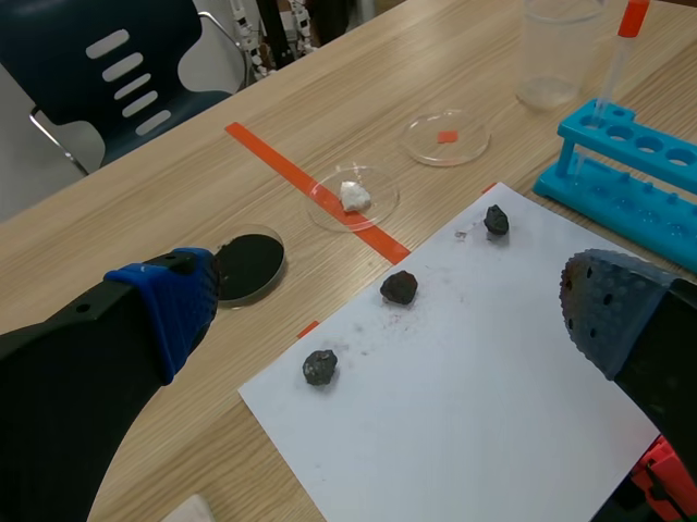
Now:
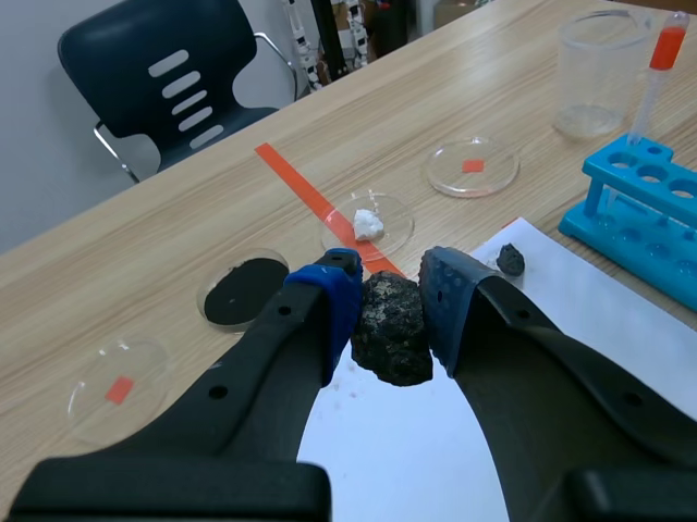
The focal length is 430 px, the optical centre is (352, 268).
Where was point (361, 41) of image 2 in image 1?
[303, 23]
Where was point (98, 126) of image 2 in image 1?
[34, 112]
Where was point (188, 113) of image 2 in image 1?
[132, 98]
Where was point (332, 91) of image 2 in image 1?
[293, 72]
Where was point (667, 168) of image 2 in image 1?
[631, 127]
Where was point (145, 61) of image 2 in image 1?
[83, 41]
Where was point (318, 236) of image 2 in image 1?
[305, 210]
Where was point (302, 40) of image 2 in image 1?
[243, 21]
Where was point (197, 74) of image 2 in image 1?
[140, 56]
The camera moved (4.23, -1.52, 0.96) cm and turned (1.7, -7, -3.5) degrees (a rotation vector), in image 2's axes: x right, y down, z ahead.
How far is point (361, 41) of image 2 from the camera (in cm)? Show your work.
Same point in image 1: (303, 23)
Lens distortion: small
Without the rotation = (303, 23) rotated by (-1.7, 7, 3.5) degrees = (370, 40)
Parallax in x = 370 - 361 = 9 px, too small to triangulate
Estimated depth: about 195.5 cm
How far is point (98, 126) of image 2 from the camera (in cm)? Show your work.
Same point in image 1: (34, 112)
Lens distortion: small
Without the rotation = (34, 112) rotated by (-1.7, 7, 3.5) degrees = (120, 121)
Parallax in x = 120 - 98 = 22 px
Pixels from centre = 120 - 352 = -232 px
Depth = (focal length * move right - pixels from centre * move ahead) / parallax = (430 * 4.23 - (-232) * 0.96) / 22 = (1818.9 - (-222.72)) / 22 = 2041.62 / 22 = 92.8 cm
